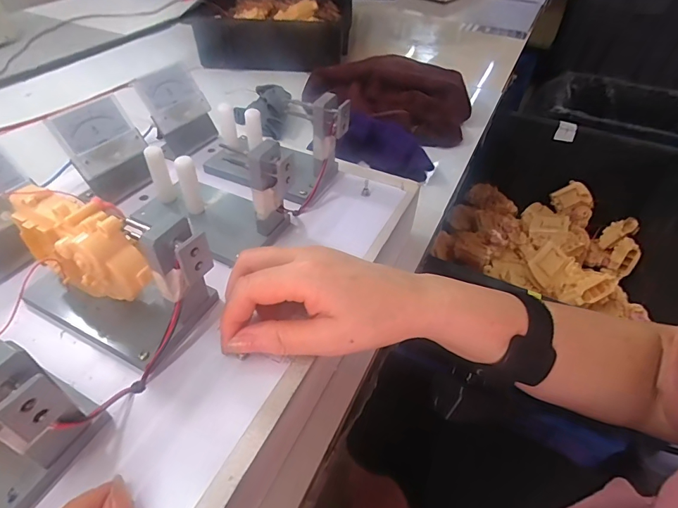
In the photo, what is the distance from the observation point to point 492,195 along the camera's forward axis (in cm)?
95.6

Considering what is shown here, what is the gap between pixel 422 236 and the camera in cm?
46.0

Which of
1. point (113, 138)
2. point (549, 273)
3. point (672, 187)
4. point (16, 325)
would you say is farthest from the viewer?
point (672, 187)

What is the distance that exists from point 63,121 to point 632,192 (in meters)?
0.98

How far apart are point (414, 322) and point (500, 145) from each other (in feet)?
2.55

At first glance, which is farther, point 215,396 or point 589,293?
point 589,293

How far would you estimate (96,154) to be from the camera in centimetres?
34.4

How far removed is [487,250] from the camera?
773mm

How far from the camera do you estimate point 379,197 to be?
0.39m

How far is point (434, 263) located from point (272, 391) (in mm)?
334

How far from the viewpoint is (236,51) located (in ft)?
2.56

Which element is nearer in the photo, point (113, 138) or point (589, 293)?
point (113, 138)

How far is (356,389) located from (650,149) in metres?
0.83

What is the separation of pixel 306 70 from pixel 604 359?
746mm

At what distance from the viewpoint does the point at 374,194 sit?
0.39m

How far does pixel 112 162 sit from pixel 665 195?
0.97m

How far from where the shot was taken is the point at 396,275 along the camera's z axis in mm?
267

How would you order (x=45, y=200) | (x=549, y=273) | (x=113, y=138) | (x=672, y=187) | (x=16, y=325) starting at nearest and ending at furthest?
1. (x=45, y=200)
2. (x=16, y=325)
3. (x=113, y=138)
4. (x=549, y=273)
5. (x=672, y=187)

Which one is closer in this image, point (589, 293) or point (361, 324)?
point (361, 324)

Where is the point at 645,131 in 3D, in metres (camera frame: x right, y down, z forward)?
(1.070, -0.426, 1.432)

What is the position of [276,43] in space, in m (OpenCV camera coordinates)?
(-0.123, -0.409, 0.770)

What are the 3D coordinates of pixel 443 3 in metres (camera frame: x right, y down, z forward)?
(0.341, -0.826, 1.324)

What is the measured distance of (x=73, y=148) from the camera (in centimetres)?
32.8
